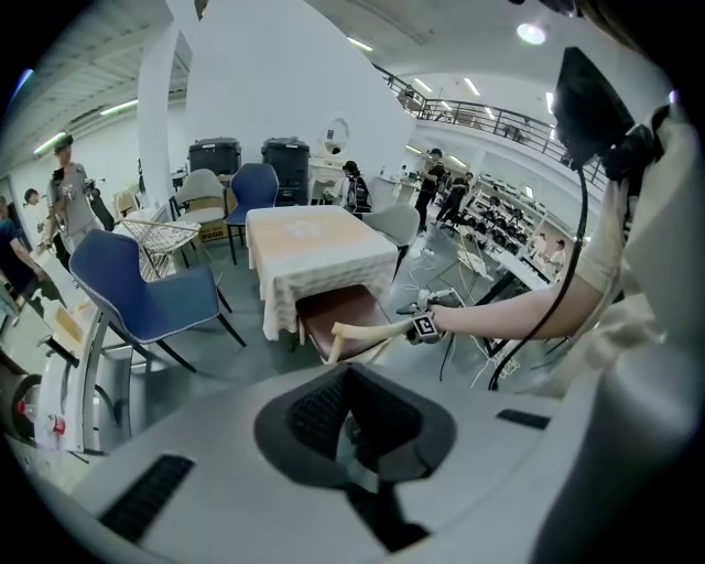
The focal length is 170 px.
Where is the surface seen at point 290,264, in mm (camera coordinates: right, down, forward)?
(-200, -61, 542)

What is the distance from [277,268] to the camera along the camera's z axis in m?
0.513

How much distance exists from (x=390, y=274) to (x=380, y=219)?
0.553 meters

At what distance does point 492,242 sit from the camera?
11.127 ft

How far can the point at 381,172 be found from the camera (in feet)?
9.876

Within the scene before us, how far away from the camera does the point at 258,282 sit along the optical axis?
1.282 meters

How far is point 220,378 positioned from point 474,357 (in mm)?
1882

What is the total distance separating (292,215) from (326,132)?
235.8cm

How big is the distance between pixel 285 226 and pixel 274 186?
91.5 cm

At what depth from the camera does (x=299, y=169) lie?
1755 mm

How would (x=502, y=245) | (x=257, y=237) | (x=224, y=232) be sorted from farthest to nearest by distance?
(x=502, y=245)
(x=224, y=232)
(x=257, y=237)

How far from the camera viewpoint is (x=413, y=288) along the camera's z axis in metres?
1.730

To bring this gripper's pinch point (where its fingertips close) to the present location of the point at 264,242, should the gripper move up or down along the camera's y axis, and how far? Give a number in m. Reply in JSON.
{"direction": "up", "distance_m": 0.211}

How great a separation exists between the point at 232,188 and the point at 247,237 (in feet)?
2.556

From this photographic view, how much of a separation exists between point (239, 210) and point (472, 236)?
4971 mm

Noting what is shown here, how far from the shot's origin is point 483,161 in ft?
9.357

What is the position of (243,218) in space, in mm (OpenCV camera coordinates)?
(-864, -528, 1182)

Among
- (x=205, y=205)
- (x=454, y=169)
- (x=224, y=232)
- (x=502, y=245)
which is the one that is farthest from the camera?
(x=454, y=169)

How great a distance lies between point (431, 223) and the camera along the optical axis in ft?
13.147

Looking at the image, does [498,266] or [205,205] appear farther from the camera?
[498,266]

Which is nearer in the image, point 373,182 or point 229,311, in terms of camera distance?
point 229,311

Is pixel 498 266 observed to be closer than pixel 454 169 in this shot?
Yes

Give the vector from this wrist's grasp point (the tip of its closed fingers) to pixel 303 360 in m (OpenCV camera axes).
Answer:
(-0.283, 0.414, 0.815)

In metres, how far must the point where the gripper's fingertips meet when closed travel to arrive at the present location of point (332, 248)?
0.607

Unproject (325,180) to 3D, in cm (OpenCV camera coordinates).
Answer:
(-37.1, -159.6, 232.3)

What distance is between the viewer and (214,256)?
1.373m

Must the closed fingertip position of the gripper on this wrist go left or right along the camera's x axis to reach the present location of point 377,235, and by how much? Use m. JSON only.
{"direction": "right", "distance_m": 0.144}
